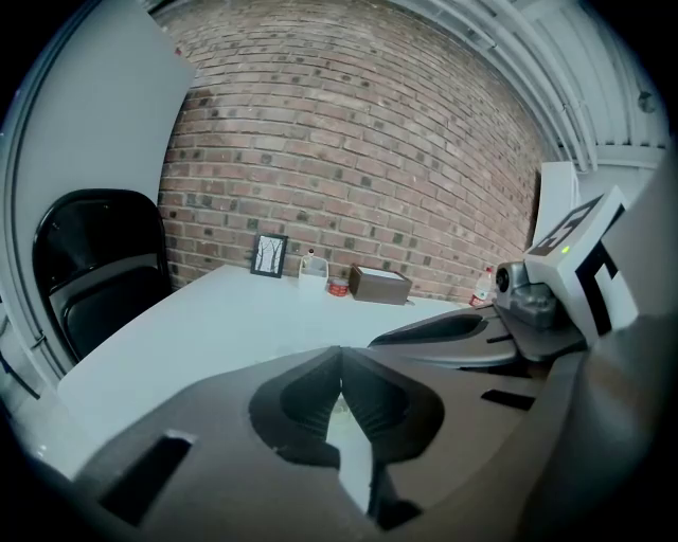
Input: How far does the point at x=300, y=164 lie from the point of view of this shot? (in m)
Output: 0.487 m
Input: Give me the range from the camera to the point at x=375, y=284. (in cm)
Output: 51.5 cm
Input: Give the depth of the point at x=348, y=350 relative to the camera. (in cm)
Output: 9.7 cm
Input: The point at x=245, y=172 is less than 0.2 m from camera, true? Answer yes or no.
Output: no
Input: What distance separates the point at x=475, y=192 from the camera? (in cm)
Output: 60.4 cm
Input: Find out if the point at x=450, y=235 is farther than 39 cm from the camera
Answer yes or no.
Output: yes
